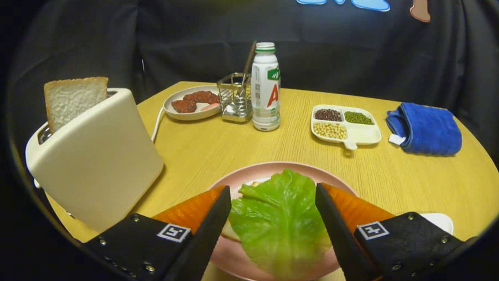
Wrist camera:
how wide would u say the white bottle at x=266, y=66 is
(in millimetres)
52 mm.

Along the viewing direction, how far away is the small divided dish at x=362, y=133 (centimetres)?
34.9 cm.

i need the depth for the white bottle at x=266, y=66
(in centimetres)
30.6 cm.

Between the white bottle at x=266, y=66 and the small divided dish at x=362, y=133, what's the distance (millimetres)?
246 mm.

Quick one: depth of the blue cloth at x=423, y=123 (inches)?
11.5 in.

